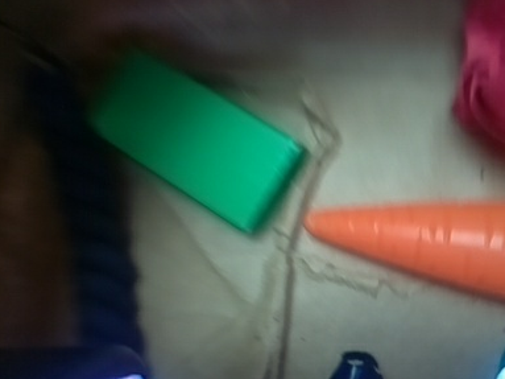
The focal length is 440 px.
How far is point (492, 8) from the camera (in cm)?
10.6
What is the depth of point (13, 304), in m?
0.14
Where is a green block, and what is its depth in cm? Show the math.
Position in the image: (236, 164)
Edge pixels: (110, 81), (281, 194)
Size in the image = sqrt((281 - 110)^2 + (194 - 81)^2) = 205 px
Actual size: about 6.2 cm
Depth = focal length * actual size / size in the image = 440 * 6.2 / 205 = 13.3 cm
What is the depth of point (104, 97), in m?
0.13
